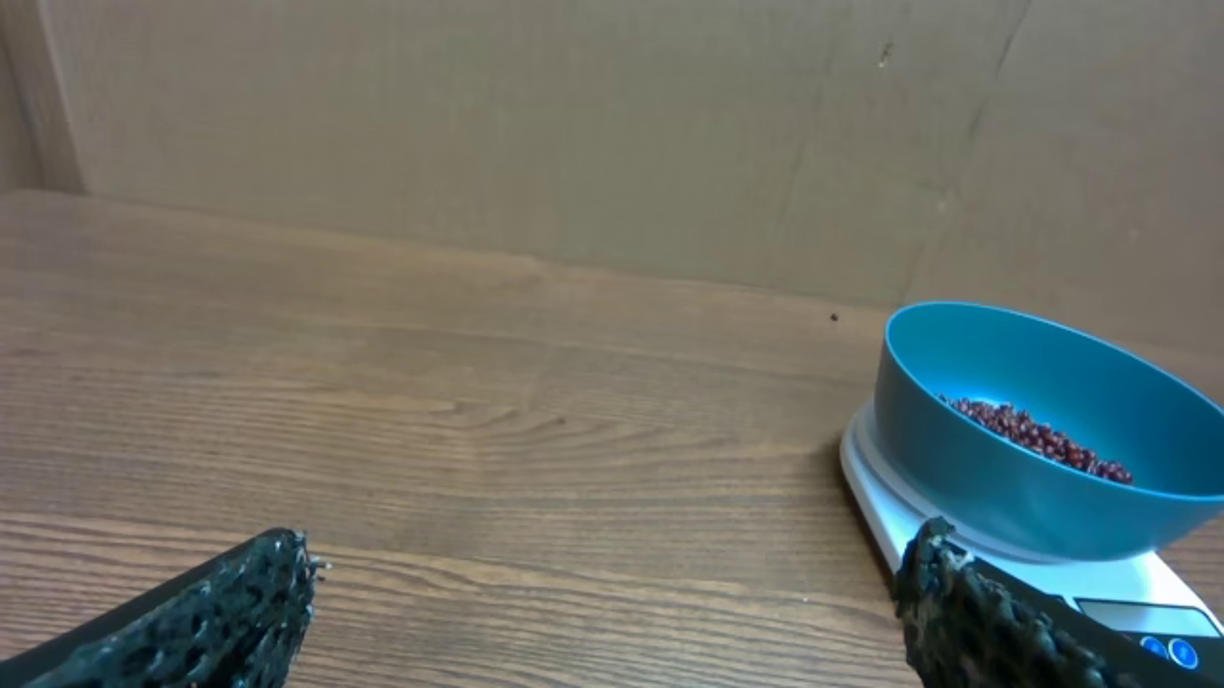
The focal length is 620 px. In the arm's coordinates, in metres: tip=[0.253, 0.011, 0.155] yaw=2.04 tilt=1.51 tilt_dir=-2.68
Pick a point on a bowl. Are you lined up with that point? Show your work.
Bowl: at (1033, 480)
Where the gripper would land, going straight down: below the picture
Offset right in the picture ≈ 0.191 m
Offset up in the picture ≈ 0.133 m
Picture right, in the arm's axes = (cos(yaw), sin(yaw)) = (cos(2.04), sin(2.04)) = (-0.452, 0.892)
Picture up, in the arm's axes = (-sin(yaw), cos(yaw)) = (-0.892, -0.452)
Move = offset right · picture right + offset up · picture up = 0.191 · (-0.452, 0.892) + 0.133 · (-0.892, -0.452) = (-0.205, 0.110) m
Target = tip + move = (0.253, 0.011) + (-0.205, 0.110) = (0.048, 0.121) m
Length of the move = √((-0.205)² + 0.110²) = 0.233 m
Lined up (within 0.02 m)? 0.233 ≥ 0.02, so no
